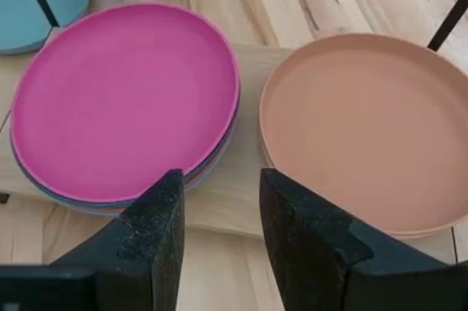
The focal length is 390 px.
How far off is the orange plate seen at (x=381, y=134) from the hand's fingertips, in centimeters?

I'd put it at 27.1 cm.

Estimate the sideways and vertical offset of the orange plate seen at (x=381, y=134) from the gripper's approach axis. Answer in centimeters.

You'd move 15.2 cm to the right and 7.5 cm down.

